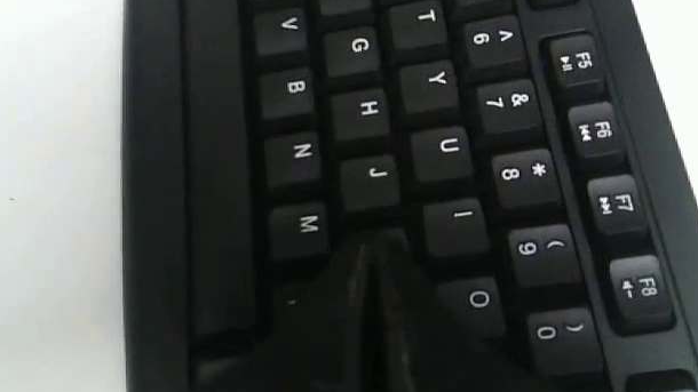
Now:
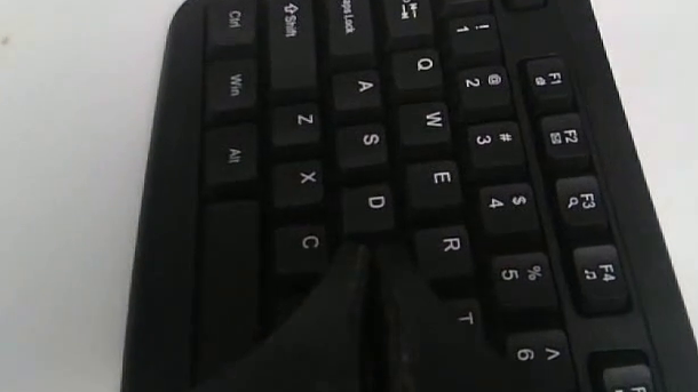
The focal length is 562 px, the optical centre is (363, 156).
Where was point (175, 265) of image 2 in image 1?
out of view
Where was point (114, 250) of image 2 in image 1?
[105, 6]
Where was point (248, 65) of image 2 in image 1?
out of view
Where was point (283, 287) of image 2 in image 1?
[260, 6]
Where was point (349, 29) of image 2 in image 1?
out of view
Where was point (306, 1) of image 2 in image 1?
out of view
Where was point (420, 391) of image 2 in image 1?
on the gripper
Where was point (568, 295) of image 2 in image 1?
out of view
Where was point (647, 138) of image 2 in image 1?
out of view
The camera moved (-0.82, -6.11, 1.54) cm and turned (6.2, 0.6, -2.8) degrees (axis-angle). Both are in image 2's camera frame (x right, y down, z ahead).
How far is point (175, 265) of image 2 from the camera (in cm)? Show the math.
Match in image 1: out of view, so can't triangulate
Estimated depth ≈ 15.6 cm
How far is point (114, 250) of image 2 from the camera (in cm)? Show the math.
Match in image 1: (105, 6)
Lens distortion: small
With the camera's turn undone = (105, 6) rotated by (-6.2, -0.6, 2.8) degrees = (110, 57)
Parallax in y = 57 − 250 = -193 px
Pixels from centre = 57 − 156 = -99 px
Depth = (focal length × move down − pixels from centre × move ahead) ÷ parallax = (562 × (-6.11) − (-99) × 1.54) ÷ (-193) = (-3433.82 − (-152.46)) ÷ (-193) = -3281.36 ÷ (-193) = 17.0 cm
